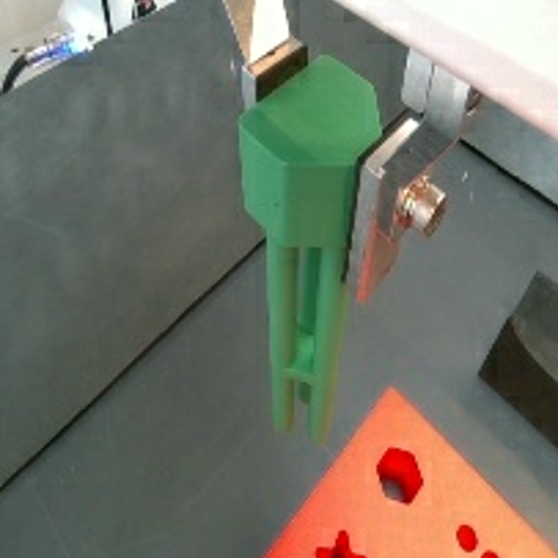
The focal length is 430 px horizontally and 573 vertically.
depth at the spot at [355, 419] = 15.5 in
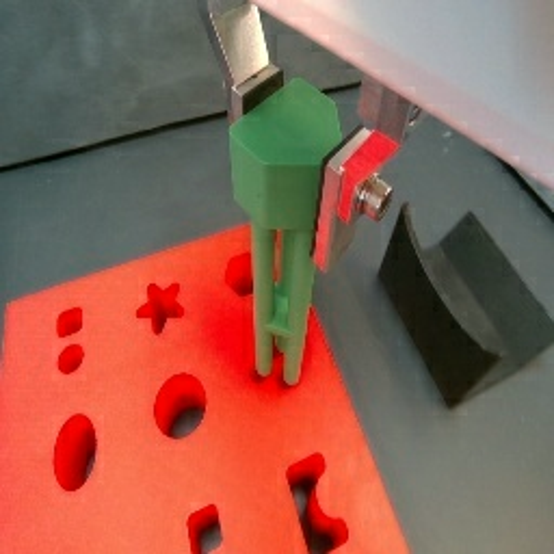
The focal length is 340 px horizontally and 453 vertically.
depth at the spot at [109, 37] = 16.0 in
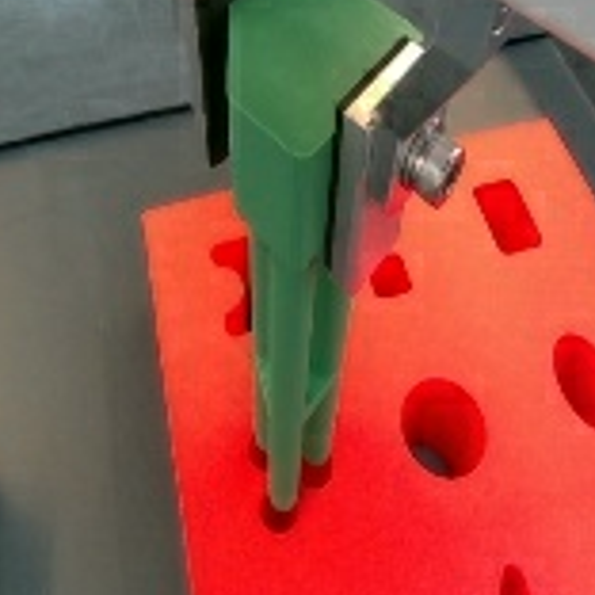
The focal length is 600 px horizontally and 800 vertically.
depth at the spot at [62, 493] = 11.0 in
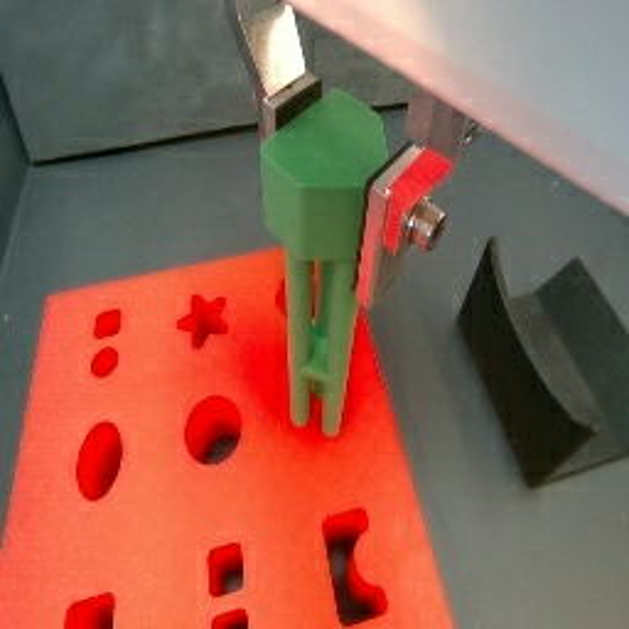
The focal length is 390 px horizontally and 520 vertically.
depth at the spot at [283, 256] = 11.9 in
